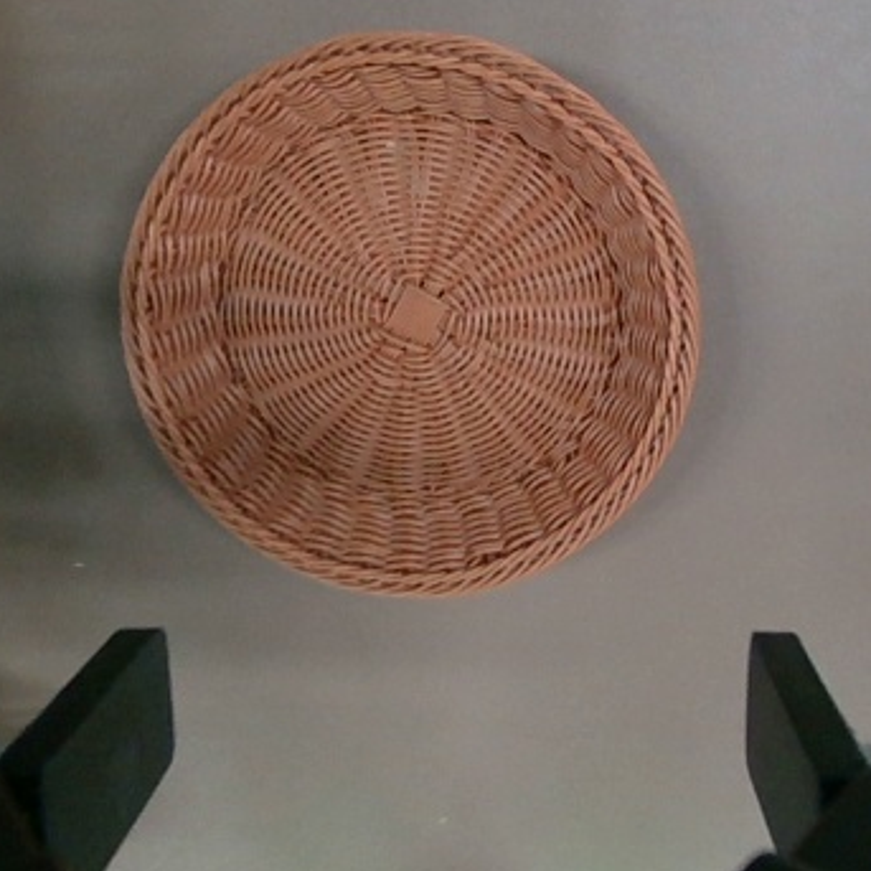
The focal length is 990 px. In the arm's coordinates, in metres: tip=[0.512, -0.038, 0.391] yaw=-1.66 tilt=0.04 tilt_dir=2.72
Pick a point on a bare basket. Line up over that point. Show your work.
Bare basket: pixel (410, 311)
Going straight down, the gripper lands at: (522, 286)
Offset right in the image ≈ -0.062 m
Offset up in the image ≈ -0.014 m
Image right, in the arm's axes = (cos(yaw), sin(yaw)) = (cos(-1.66), sin(-1.66)) = (-0.089, -0.996)
Image up, in the arm's axes = (-sin(yaw), cos(yaw)) = (0.996, -0.089)
Move = offset right * image right + offset up * image up = -0.062 * (-0.089, -0.996) + (-0.014) * (0.996, -0.089) = (-0.008, 0.063) m
Goal = tip + move = (0.512, -0.038) + (-0.008, 0.063) = (0.504, 0.025) m
Length of the move = sqrt((-0.008)^2 + 0.063^2) = 0.064 m
Lined up before the move (within 0.02 m)? 0.064 >= 0.02, so no
